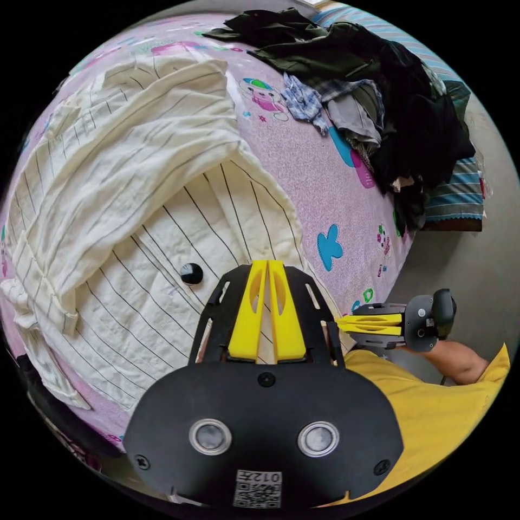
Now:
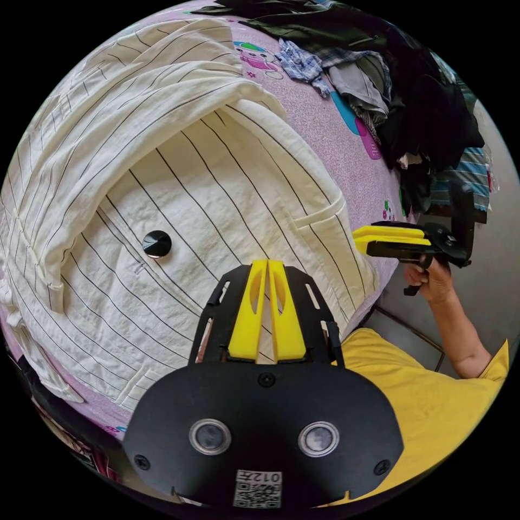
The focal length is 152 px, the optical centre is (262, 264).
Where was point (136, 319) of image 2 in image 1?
[164, 333]
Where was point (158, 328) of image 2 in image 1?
[185, 341]
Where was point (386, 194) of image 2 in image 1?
[380, 219]
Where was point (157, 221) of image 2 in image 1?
[191, 255]
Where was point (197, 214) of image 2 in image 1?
[223, 250]
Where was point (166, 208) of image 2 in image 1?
[198, 244]
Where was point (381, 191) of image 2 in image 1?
[374, 217]
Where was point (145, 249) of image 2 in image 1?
[182, 277]
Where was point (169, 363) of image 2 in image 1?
hidden
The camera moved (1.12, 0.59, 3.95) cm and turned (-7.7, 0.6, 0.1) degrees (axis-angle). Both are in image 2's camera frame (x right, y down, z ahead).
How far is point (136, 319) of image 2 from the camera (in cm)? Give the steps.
Same point in image 1: (164, 333)
Lens distortion: too large to triangulate
Depth ≈ 11.6 cm
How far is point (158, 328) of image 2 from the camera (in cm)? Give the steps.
Same point in image 1: (185, 341)
Lens distortion: too large to triangulate
Depth ≈ 12.5 cm
